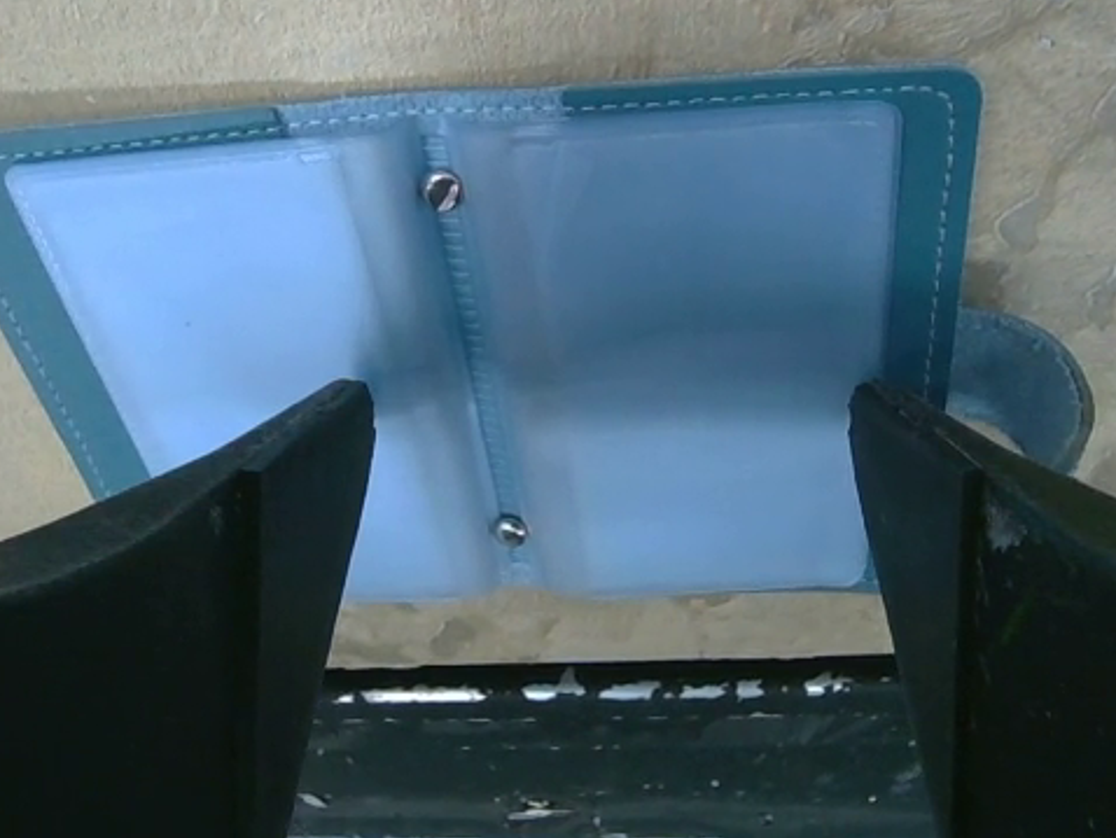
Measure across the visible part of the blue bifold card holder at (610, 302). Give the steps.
Actual size ≈ 15.8 cm
Edges: (17, 356), (952, 325)
Size in pixels = sqrt((952 - 17)^2 + (356 - 325)^2) = 936 px
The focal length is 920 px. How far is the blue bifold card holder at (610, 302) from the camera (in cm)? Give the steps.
Depth = focal length * actual size / size in pixels = 920 * 15.8 / 936 = 15.5 cm
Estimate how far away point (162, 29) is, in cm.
13.4
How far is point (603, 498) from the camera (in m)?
0.166
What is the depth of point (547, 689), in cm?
20.6
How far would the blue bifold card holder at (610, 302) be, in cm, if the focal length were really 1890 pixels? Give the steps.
Depth = focal length * actual size / size in pixels = 1890 * 15.8 / 936 = 31.9 cm
